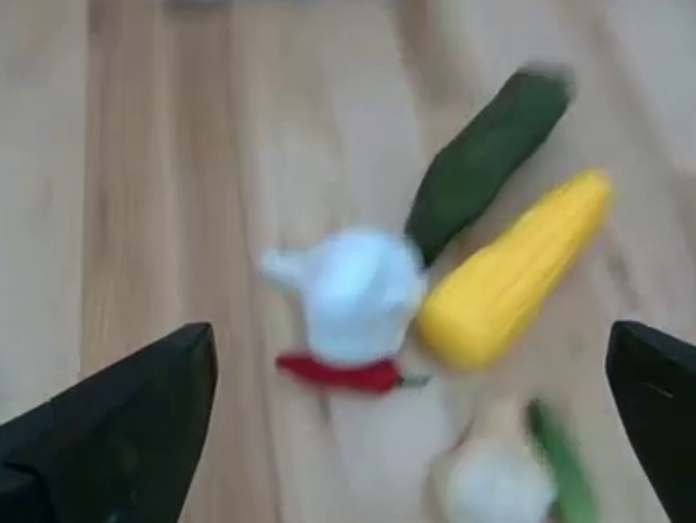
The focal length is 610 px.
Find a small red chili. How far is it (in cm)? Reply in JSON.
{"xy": [340, 372], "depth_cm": 25.5}
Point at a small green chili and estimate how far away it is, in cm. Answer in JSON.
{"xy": [560, 466], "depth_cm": 24.5}
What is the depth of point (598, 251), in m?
0.30
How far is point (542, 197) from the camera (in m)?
0.31
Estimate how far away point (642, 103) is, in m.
0.35
